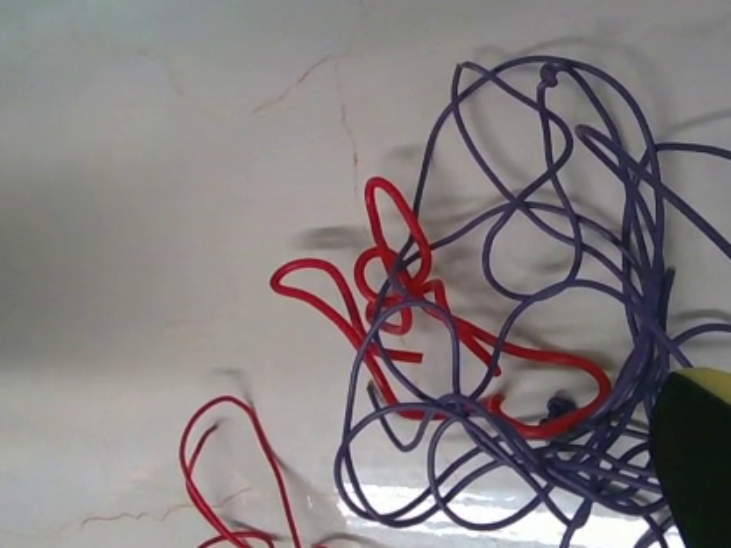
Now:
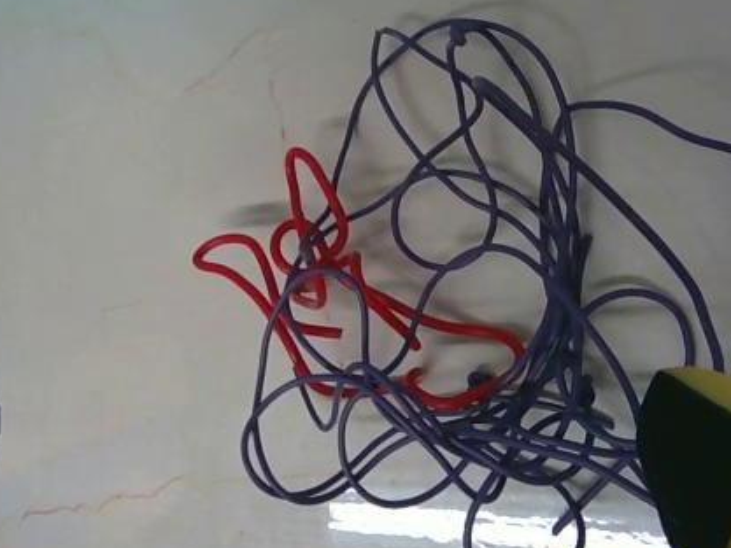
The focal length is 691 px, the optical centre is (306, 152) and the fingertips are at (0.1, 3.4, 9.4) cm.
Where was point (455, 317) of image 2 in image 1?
[535, 344]
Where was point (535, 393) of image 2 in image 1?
[623, 421]
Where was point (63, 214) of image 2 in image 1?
[125, 230]
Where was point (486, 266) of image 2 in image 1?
[569, 298]
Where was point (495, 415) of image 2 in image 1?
[576, 442]
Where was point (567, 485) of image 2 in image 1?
[654, 514]
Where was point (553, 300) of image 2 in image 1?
[642, 333]
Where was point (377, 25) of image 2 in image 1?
[457, 58]
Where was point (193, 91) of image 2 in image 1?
[261, 113]
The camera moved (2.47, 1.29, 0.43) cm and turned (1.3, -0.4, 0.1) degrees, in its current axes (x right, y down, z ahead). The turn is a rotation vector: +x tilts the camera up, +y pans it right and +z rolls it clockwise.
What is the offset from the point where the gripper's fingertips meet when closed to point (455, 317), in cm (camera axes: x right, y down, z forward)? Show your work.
In image 1: (535, 344)
Lens distortion: small
Without the rotation = (535, 344) rotated by (-1.3, 0.4, -0.1) degrees = (542, 361)
Disparity in x = 542 - 455 = 87 px
Pixels from centre = 542 - 306 = 236 px
Depth = (focal length × move right - pixels from centre × move ahead) / disparity = (691 × 2.47 - 236 × 0.43) / 87 = (1706.77 - 101.48) / 87 = 1605.29 / 87 = 18.5 cm
Right of the camera = (x - centre x) × depth / focal length = (455 - 306) × 18.5 / 691 = 4.0 cm
Down from the camera = (y - centre y) × depth / focal length = (317 - 152) × 18.5 / 691 = 4.4 cm
Offset = (right, down, depth) - fingertips = (4.0, 4.4, 18.5) - (0.1, 3.4, 9.4) = (3.9, 1.0, 9.1) cm
Between the fingers? no
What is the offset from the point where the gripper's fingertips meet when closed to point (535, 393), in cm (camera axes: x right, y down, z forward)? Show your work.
In image 1: (623, 421)
Lens distortion: small
Without the rotation = (623, 421) rotated by (-1.3, 0.4, -0.1) degrees = (632, 440)
Disparity in x = 632 - 535 = 97 px
Pixels from centre = 632 - 306 = 326 px
Depth = (focal length × move right - pixels from centre × move ahead) / disparity = (691 × 2.47 - 326 × 0.43) / 97 = (1706.77 - 140.18) / 97 = 1566.59 / 97 = 16.2 cm
Right of the camera = (x - centre x) × depth / focal length = (535 - 306) × 16.2 / 691 = 5.4 cm
Down from the camera = (y - centre y) × depth / focal length = (393 - 152) × 16.2 / 691 = 5.7 cm
Offset = (right, down, depth) - fingertips = (5.4, 5.7, 16.2) - (0.1, 3.4, 9.4) = (5.3, 2.3, 6.8) cm
Between the fingers? no
